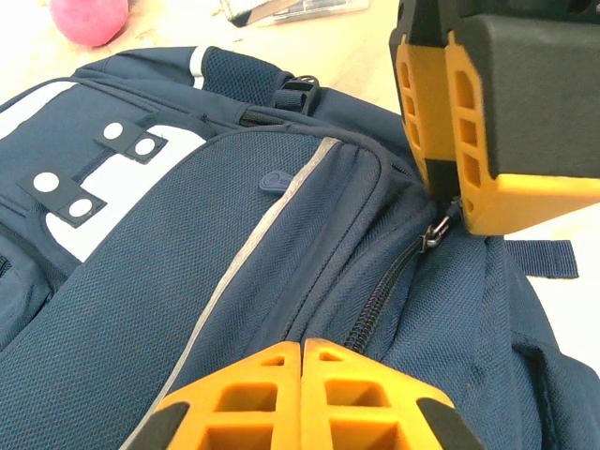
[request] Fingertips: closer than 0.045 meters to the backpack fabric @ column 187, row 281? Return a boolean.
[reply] False
